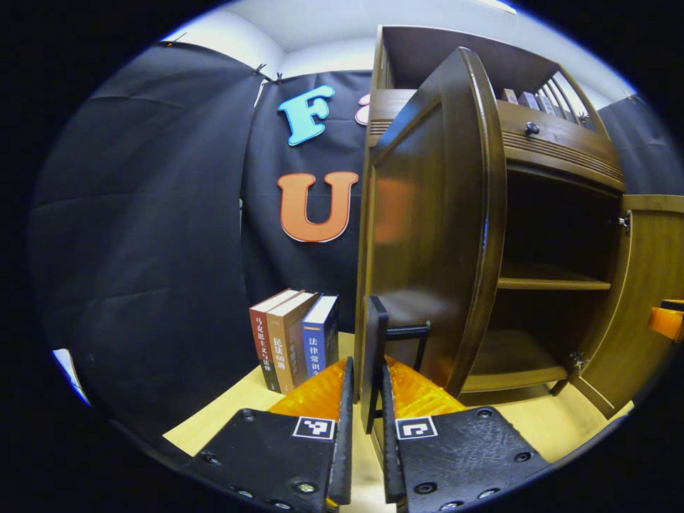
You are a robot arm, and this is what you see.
Which one's nearer, the spot at 214,302 or the spot at 423,167?
Answer: the spot at 423,167
From where this photo was taken, how far away is the spot at 334,270?
Answer: 31.7 inches
Taking 60 inches as the threshold, is the spot at 219,325 beyond it from the camera? Return a boolean.
Answer: false
So how far away from us is the spot at 455,164 in this picture?
Answer: 4.4 inches
What's the spatial distance between the spot at 214,302 and the spot at 316,143?
Answer: 29.0 inches
